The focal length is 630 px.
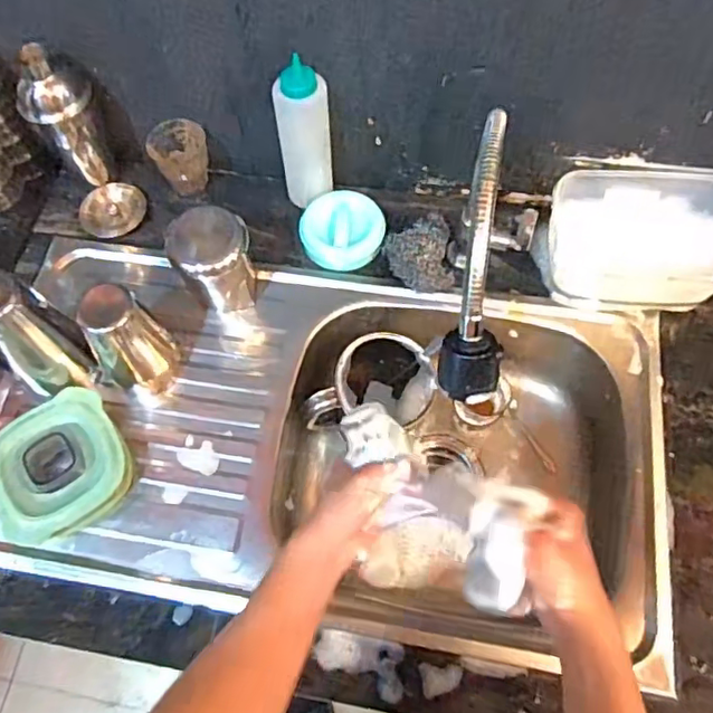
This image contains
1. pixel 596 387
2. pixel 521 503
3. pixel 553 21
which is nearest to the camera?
pixel 521 503

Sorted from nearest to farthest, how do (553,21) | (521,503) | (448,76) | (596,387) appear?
(521,503)
(553,21)
(448,76)
(596,387)

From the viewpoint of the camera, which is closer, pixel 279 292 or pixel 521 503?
pixel 521 503

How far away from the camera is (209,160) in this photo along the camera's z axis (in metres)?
0.832

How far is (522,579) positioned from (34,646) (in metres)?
1.331

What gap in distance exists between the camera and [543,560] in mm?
459

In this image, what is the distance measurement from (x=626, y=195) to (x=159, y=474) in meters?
0.623

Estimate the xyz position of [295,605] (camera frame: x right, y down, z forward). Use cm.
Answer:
(-4.6, 18.5, 47.2)

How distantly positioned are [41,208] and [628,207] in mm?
756

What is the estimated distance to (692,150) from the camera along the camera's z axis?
28.32 inches

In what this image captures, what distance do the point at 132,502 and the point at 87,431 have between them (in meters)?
0.088

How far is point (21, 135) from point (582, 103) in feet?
2.283

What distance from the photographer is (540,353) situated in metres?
0.816

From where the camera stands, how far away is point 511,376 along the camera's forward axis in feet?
2.768

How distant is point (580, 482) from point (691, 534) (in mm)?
140

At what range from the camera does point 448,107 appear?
72.0 centimetres

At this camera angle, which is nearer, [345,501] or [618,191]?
[345,501]

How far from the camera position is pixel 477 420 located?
2.493 ft

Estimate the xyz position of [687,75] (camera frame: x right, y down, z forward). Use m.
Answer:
(0.331, -0.281, 0.648)

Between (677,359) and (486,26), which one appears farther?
(677,359)

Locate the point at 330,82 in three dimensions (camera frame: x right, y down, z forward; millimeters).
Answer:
(-30, -303, 699)

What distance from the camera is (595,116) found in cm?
71.3

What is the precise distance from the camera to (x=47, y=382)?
68.2 centimetres
